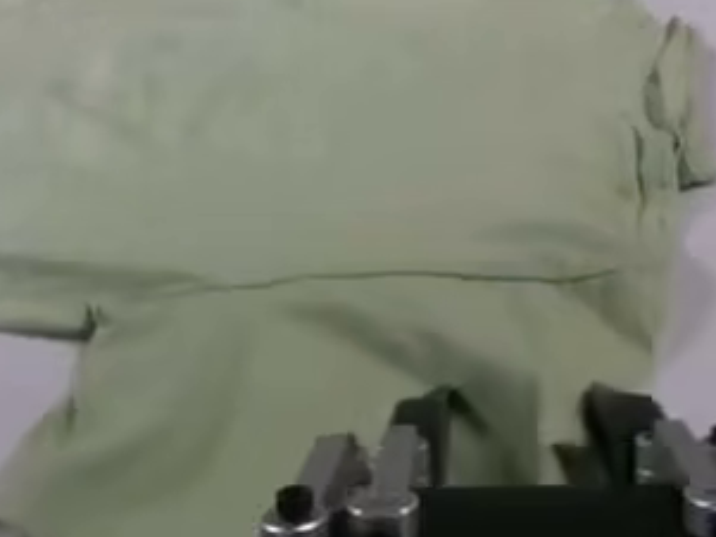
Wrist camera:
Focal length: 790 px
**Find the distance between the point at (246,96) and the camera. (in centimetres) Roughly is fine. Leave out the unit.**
44

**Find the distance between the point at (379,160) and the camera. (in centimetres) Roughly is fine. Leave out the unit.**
37

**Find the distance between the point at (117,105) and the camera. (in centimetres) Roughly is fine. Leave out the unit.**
45

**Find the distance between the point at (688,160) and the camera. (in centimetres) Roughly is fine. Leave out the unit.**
33

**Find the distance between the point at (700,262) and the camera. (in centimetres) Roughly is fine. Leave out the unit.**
27

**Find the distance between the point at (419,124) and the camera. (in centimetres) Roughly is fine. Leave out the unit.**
40

